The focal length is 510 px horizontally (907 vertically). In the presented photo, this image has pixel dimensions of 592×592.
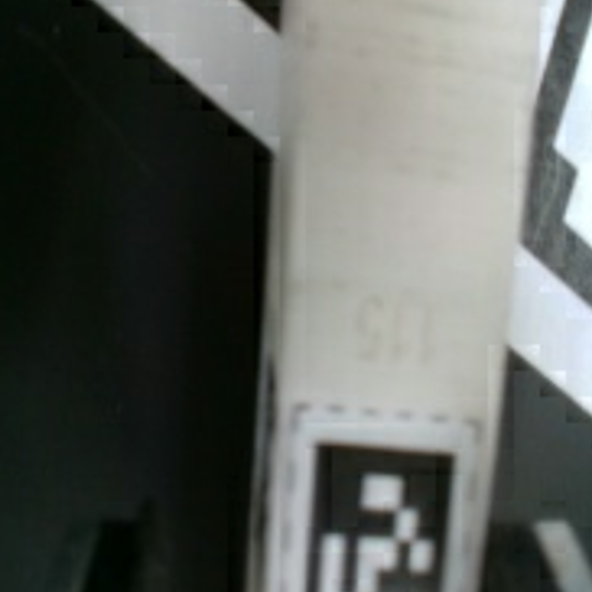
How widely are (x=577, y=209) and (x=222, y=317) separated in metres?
0.070

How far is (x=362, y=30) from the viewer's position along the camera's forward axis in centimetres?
6.7

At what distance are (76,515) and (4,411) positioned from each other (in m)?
0.017

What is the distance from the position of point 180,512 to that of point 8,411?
3.3 centimetres

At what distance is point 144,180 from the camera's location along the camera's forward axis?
0.091 m

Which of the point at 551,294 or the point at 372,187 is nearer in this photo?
the point at 372,187

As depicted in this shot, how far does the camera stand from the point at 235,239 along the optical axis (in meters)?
0.094

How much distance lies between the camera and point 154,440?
0.097 meters

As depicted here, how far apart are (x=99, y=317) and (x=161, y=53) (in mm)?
29

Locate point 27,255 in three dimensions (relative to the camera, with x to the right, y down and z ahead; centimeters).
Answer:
(-4.7, -0.4, 9.0)

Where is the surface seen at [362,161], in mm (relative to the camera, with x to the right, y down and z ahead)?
(9, -10, 69)

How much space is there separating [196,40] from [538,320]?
2.86 inches

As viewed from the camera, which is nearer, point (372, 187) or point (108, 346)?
point (372, 187)

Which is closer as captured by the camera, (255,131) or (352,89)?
(352,89)

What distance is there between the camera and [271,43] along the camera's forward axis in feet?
0.298

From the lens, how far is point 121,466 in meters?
0.097

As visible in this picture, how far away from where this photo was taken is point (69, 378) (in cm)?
9.3

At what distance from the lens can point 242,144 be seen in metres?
0.092

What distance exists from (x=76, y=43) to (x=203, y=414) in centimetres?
4.3

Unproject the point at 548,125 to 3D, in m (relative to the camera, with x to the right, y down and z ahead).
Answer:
(0.048, -0.018, 0.099)

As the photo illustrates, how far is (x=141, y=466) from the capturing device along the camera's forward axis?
0.097 m
